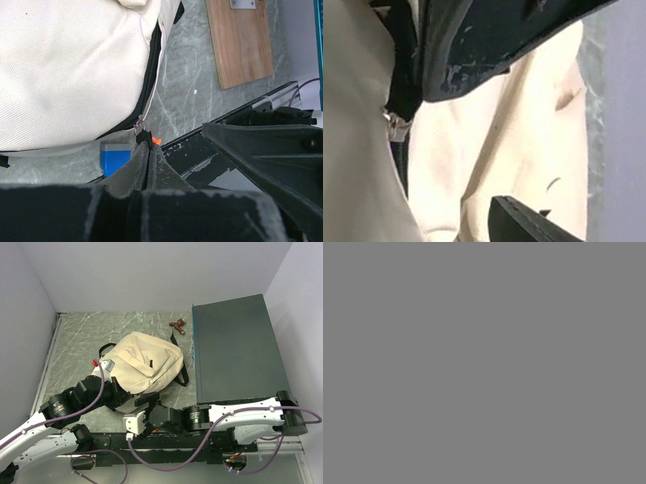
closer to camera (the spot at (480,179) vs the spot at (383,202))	the spot at (383,202)
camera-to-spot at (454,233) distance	29.9 cm
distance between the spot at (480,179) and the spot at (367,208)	9.2 cm
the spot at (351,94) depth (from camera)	23.2 cm
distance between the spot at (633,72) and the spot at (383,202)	59.2 cm
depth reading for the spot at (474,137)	29.8 cm
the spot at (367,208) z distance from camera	25.1 cm
